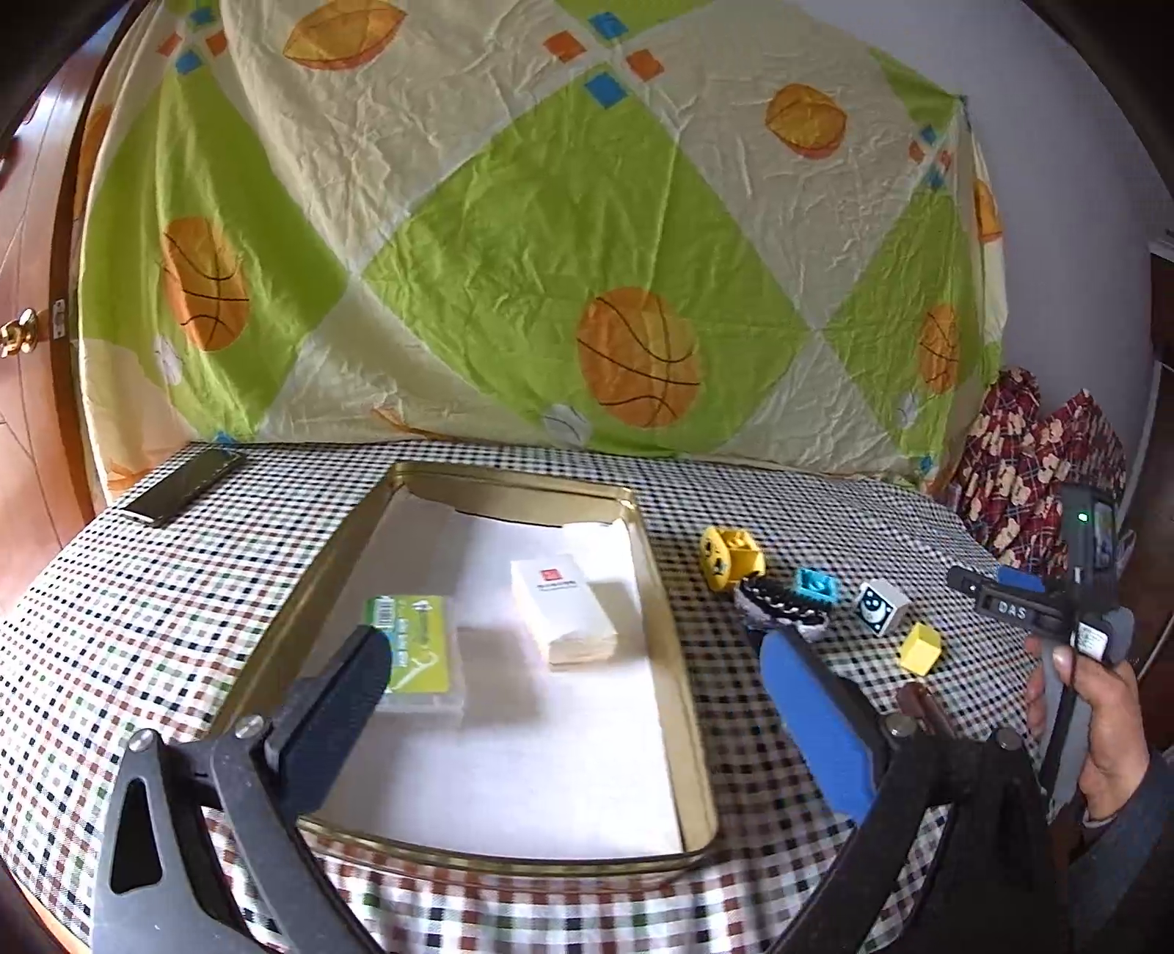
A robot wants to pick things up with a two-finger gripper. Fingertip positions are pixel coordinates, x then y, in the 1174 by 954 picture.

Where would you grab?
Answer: [[894, 644], [936, 666]]

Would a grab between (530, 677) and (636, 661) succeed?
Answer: No

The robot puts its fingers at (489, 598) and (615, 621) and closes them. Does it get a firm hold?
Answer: Yes

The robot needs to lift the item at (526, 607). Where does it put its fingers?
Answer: [[499, 635], [614, 612]]

